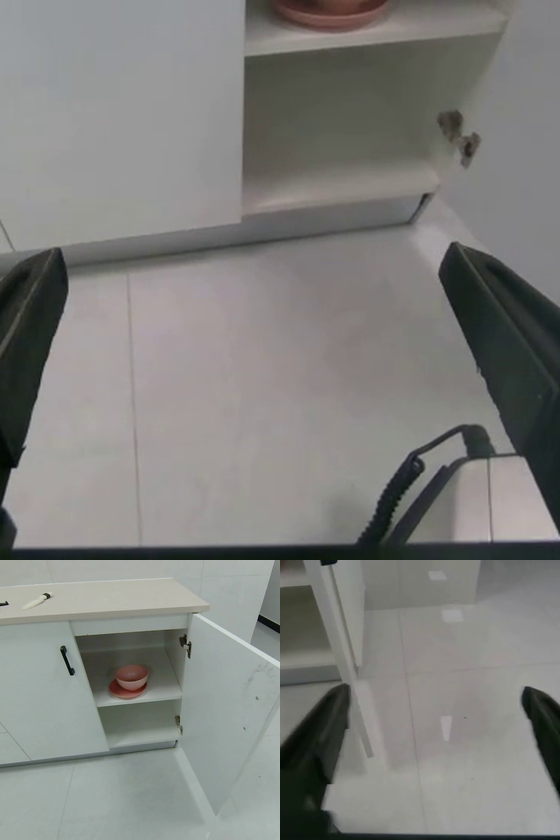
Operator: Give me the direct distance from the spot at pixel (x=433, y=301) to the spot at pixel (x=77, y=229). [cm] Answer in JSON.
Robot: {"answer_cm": 63.7}
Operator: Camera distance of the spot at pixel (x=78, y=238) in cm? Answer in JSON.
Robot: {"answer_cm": 81.2}
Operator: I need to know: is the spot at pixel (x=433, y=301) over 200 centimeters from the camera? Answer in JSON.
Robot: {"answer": false}
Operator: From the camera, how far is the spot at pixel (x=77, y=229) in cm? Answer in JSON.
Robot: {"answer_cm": 79.7}
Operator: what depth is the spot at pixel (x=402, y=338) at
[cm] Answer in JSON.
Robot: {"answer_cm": 90.1}
